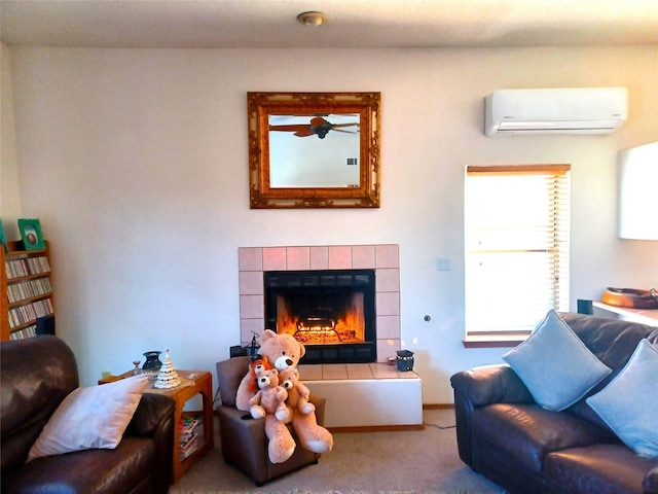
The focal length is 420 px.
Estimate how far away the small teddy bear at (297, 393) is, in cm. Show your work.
Edge pixels: (289, 366), (308, 414)
Physical size ≈ 30.1 cm
Apparent size = √((308 - 289)² + (414 - 366)²) = 52 px
Distance = focal length · physical size / apparent size = 420 · 30.1 / 52 = 243.1 cm
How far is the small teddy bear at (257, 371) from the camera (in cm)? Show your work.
Edge pixels: (268, 358), (247, 388)
Physical size ≈ 21.5 cm
Apparent size = √((268 - 247)² + (388 - 358)²) = 37 px
Distance = focal length · physical size / apparent size = 420 · 21.5 / 37 = 244.1 cm
